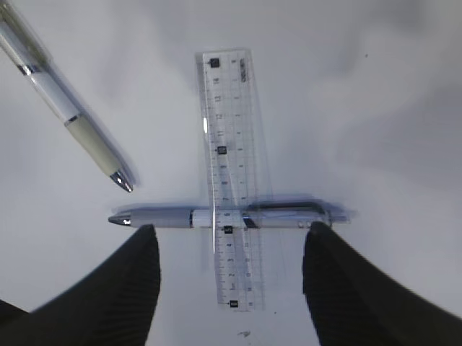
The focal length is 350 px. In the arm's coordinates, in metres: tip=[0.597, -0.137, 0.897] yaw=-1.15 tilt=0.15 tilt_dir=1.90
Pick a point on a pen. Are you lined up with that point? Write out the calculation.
Pen: pixel (18, 43)
Going straight down, the gripper lands at: (249, 138)
Offset right in the image ≈ -0.132 m
Offset up in the image ≈ 0.050 m
Image right, in the arm's axes = (cos(yaw), sin(yaw)) = (cos(-1.15), sin(-1.15)) = (0.408, -0.913)
Image up, in the arm's axes = (-sin(yaw), cos(yaw)) = (0.913, 0.408)
Move = offset right × image right + offset up × image up = -0.132 × (0.408, -0.913) + 0.050 × (0.913, 0.408) = (-0.008, 0.141) m
Goal = tip + move = (0.597, -0.137) + (-0.008, 0.141) = (0.589, 0.004) m
Distance to move = √((-0.008)² + 0.141²) = 0.141 m
Lined up (within 0.02 m)? 0.141 ≥ 0.02, so no
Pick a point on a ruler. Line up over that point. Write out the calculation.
Ruler: pixel (225, 71)
Going straight down, the gripper lands at: (249, 138)
Offset right in the image ≈ -0.015 m
Offset up in the image ≈ 0.037 m
Image right, in the arm's axes = (cos(yaw), sin(yaw)) = (cos(-1.15), sin(-1.15)) = (0.408, -0.913)
Image up, in the arm's axes = (-sin(yaw), cos(yaw)) = (0.913, 0.408)
Move = offset right × image right + offset up × image up = -0.015 × (0.408, -0.913) + 0.037 × (0.913, 0.408) = (0.028, 0.029) m
Goal = tip + move = (0.597, -0.137) + (0.028, 0.029) = (0.625, -0.108) m
Distance to move = √(0.028² + 0.029²) = 0.040 m
Lined up before moving (within 0.02 m)? 0.040 ≥ 0.02, so no
